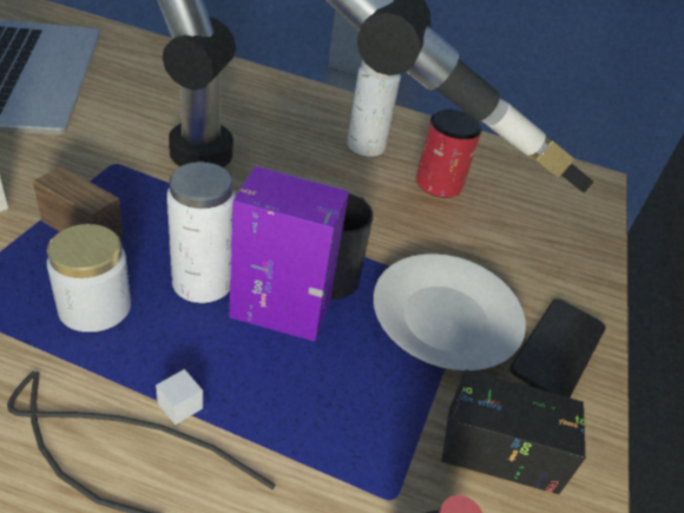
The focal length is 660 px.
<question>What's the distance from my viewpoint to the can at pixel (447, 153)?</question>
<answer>The can at pixel (447, 153) sits about 91.2 centimetres away.</answer>
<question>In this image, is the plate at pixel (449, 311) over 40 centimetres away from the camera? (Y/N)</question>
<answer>Y</answer>
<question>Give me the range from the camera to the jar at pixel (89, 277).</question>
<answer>65.7 centimetres.</answer>
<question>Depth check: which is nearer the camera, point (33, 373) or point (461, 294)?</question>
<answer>Point (33, 373), by the look of it.</answer>
